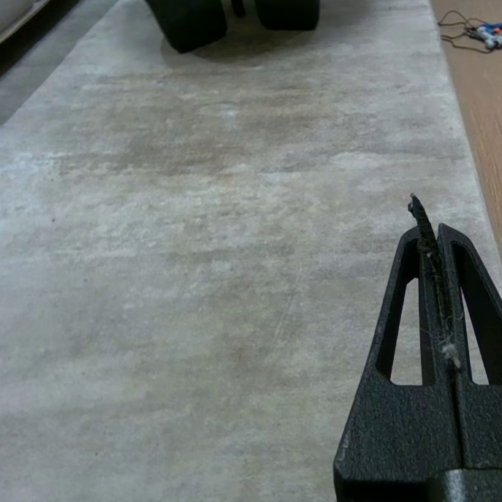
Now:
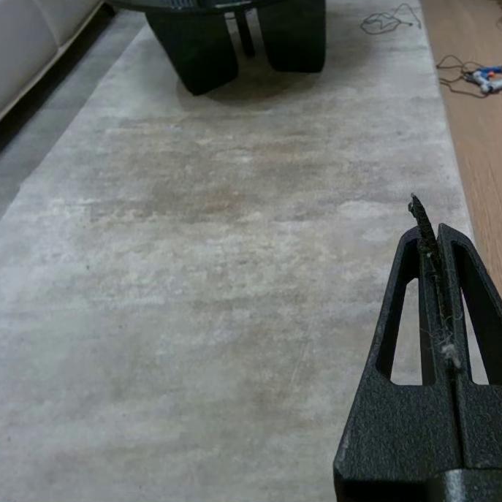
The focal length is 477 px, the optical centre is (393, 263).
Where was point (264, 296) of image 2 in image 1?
[247, 248]
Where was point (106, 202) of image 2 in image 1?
[78, 156]
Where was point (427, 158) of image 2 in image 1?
[428, 110]
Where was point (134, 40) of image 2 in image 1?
[118, 2]
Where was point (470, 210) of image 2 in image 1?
[475, 160]
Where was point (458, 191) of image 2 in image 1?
[462, 141]
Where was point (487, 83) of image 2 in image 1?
[492, 38]
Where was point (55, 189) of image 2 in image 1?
[24, 143]
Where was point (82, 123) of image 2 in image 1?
[57, 80]
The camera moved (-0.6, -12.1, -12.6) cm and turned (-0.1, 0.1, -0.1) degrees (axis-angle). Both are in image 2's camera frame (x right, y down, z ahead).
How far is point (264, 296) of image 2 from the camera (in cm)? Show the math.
Same point in image 1: (247, 248)
Lens distortion: small
With the camera's turn undone = (247, 248) rotated by (0.1, -0.1, 0.1) degrees = (246, 247)
Parallax in y = 247 − 296 = -49 px
Pixels from centre = 247 − 263 = -16 px
Depth = (focal length × move down − pixels from centre × move ahead) ÷ parallax = (477 × (-12.1) − (-16) × (-12.6)) ÷ (-49) = (-5771.7 − 201.6) ÷ (-49) = -5973.3 ÷ (-49) = 121.9 cm
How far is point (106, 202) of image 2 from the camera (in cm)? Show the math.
Same point in image 1: (78, 156)
Lens distortion: small
With the camera's turn undone = (78, 156) rotated by (0.1, -0.1, 0.1) degrees = (77, 154)
Parallax in y = 154 − 202 = -48 px
Pixels from centre = 154 − 263 = -109 px
Depth = (focal length × move down − pixels from centre × move ahead) ÷ parallax = (477 × (-12.1) − (-109) × (-12.6)) ÷ (-48) = (-5771.7 − 1373.4) ÷ (-48) = -7145.1 ÷ (-48) = 148.9 cm
